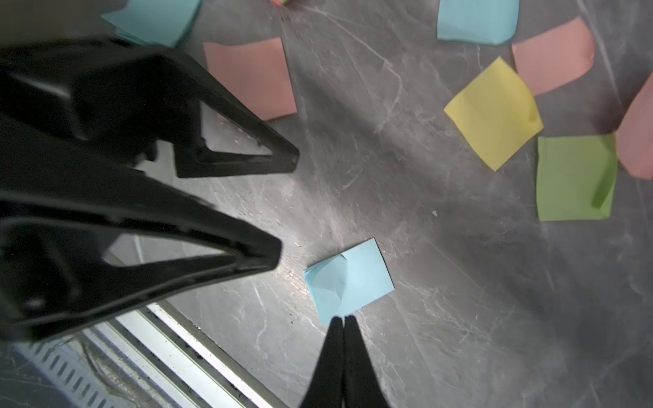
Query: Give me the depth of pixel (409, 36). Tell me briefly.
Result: From the lens, pixel (409, 36) is about 9.0 inches away.
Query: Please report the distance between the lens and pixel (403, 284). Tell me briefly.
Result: From where the picture was taken, pixel (403, 284) is about 8.8 inches away.
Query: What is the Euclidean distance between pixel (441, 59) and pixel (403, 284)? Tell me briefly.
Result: A straight line from pixel (441, 59) to pixel (403, 284) would be 8.2 inches long.
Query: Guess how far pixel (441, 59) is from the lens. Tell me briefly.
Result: The estimated depth of pixel (441, 59) from the camera is 8.9 inches.
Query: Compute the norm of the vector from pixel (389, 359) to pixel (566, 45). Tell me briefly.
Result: The actual distance between pixel (389, 359) and pixel (566, 45) is close to 12.8 inches.
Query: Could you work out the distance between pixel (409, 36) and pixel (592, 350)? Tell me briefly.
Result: The straight-line distance between pixel (409, 36) and pixel (592, 350) is 12.8 inches.
